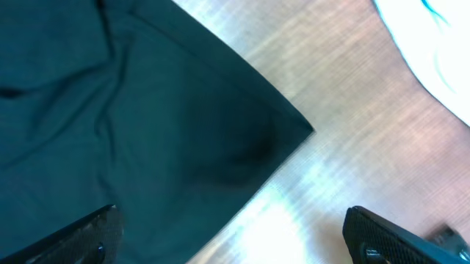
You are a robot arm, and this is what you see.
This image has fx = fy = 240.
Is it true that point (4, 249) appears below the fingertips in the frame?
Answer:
Yes.
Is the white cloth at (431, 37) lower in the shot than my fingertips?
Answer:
No.
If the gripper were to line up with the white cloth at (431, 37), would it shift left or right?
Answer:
With respect to the fingers, the white cloth at (431, 37) is located on the right.
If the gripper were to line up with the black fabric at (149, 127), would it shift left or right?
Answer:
With respect to the fingers, the black fabric at (149, 127) is located on the left.
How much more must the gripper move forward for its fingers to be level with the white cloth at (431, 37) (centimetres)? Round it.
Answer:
The gripper's remaining advance to be level with the white cloth at (431, 37) is 23 cm.
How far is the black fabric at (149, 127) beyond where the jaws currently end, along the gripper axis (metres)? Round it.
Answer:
Only counting the approach direction, the black fabric at (149, 127) is forward of the fingertip plane by 0.19 m.
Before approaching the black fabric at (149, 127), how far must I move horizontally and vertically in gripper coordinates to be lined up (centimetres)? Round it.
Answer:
The alignment correction needed for the black fabric at (149, 127) in the gripper frame is 10 cm left and 4 cm down.
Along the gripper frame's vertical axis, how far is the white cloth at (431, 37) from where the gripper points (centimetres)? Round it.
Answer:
The TCP, moving up or down in the end effector's frame to center on the white cloth at (431, 37), needs to go 6 cm up.
